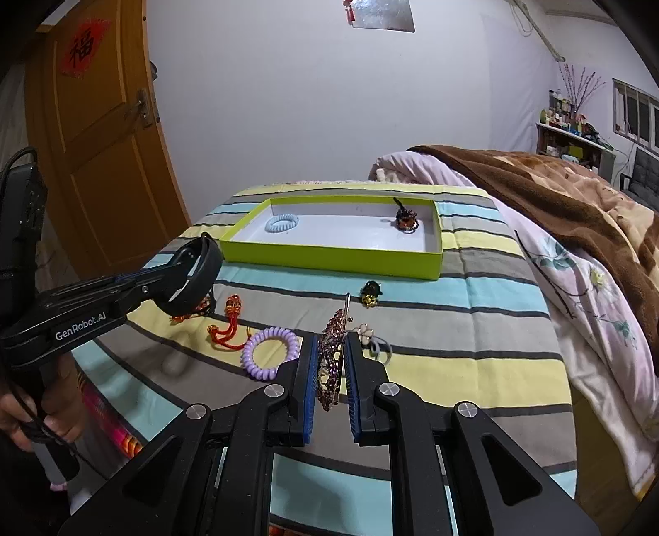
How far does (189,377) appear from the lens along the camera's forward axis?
0.619 feet

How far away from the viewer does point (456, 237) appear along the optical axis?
31.3 centimetres

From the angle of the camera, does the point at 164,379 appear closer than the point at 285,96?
Yes

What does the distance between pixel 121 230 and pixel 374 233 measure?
4.347 feet

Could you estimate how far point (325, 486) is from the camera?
4.42 inches

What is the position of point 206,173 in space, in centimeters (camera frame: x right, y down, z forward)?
(-69.4, -54.3, 125.8)

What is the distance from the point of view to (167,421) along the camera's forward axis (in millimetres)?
149

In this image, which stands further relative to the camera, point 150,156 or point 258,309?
point 150,156

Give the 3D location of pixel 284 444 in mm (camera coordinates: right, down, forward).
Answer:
(-13, 51, 60)

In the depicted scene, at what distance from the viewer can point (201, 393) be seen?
0.175m

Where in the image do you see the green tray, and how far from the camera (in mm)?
[330,257], 278 mm

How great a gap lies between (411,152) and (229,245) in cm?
69.1

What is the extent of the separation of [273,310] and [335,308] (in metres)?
0.064

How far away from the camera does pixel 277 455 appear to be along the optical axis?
0.433ft

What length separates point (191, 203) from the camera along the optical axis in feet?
4.375

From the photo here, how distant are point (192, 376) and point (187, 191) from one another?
1.421 metres

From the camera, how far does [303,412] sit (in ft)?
0.214
